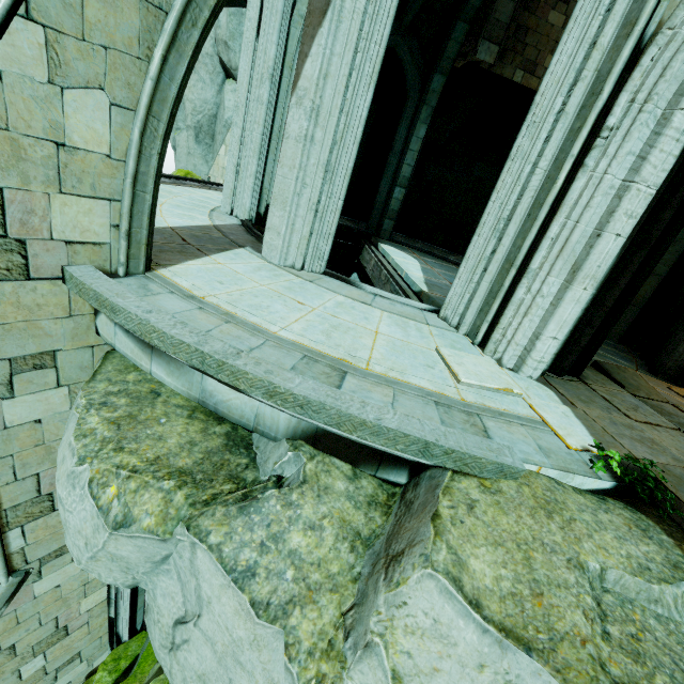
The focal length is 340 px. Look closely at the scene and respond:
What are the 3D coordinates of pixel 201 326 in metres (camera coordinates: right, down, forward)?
(-1.33, -0.15, 3.24)

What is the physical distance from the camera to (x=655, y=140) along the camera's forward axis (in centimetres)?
339

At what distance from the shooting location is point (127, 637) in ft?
22.4

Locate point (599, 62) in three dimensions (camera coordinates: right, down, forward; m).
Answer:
(2.91, -3.17, 3.87)

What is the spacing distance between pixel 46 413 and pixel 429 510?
168 inches

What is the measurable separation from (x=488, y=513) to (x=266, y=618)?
5.18 feet

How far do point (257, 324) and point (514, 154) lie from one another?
4208 mm

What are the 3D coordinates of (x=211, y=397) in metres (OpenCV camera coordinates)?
(-1.24, 0.52, 3.24)

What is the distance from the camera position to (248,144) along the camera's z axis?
25.3 ft

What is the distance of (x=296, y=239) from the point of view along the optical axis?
18.6 feet

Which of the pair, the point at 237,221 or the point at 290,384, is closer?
the point at 290,384

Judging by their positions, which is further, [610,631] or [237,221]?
[237,221]

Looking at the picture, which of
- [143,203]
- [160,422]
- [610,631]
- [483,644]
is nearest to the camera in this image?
[483,644]

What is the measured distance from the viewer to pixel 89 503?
251cm

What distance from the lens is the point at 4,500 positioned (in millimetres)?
4008

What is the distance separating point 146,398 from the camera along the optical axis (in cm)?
341

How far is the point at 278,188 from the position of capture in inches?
214

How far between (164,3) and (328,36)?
2324 millimetres

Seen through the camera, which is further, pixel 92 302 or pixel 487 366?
pixel 487 366

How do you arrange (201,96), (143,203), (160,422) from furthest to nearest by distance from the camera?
1. (201,96)
2. (143,203)
3. (160,422)

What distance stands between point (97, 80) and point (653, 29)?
211 inches

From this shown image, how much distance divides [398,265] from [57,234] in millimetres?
7775

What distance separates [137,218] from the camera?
359 cm
